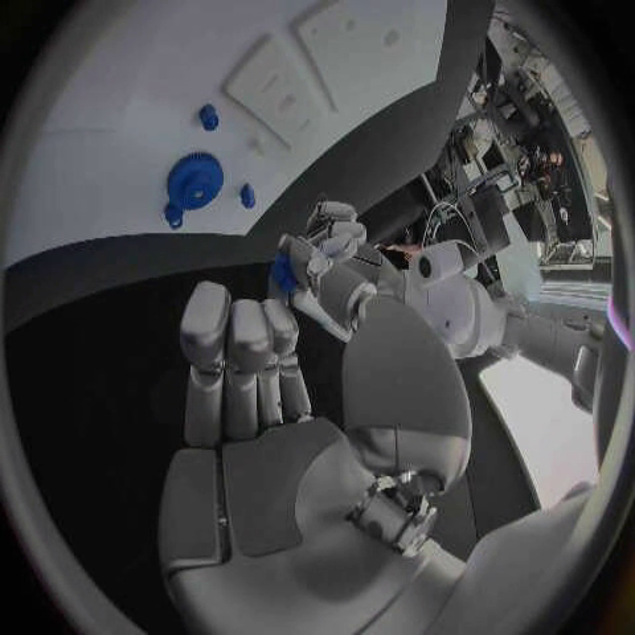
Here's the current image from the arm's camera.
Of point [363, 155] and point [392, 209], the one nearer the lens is point [363, 155].
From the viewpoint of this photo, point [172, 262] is 9.8 in away.
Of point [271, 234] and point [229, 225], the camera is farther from point [271, 234].
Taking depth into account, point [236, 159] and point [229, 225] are 4.6 in apart.
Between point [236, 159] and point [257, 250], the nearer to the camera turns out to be point [236, 159].
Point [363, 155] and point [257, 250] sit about 12.0 in from each other.
